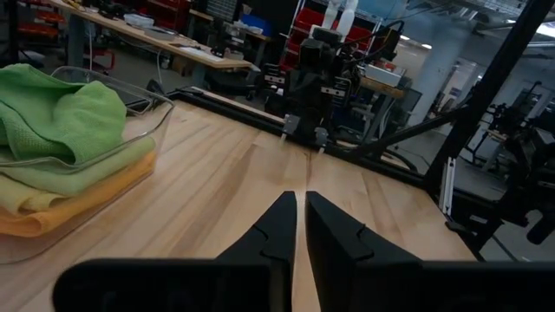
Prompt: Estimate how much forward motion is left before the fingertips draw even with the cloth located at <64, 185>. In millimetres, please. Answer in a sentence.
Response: Ignoring sideways offset, the cloth located at <64, 185> is ahead of the fingertips along the approach axis by 149mm.

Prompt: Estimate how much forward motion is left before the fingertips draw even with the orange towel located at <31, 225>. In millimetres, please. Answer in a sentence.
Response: Ignoring sideways offset, the orange towel located at <31, 225> is ahead of the fingertips along the approach axis by 119mm.

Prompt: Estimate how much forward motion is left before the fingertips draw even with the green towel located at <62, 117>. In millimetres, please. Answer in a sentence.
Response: Ignoring sideways offset, the green towel located at <62, 117> is ahead of the fingertips along the approach axis by 178mm.

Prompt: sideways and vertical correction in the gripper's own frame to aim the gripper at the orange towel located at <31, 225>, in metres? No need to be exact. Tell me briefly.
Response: Go 0.24m to the left and 0.09m down.

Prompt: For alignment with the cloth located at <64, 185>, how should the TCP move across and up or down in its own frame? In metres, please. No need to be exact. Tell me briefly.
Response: Shift 0.22m to the left and 0.06m down.

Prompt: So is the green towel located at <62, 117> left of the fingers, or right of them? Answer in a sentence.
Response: Relative to my fingers, the green towel located at <62, 117> is on my left.

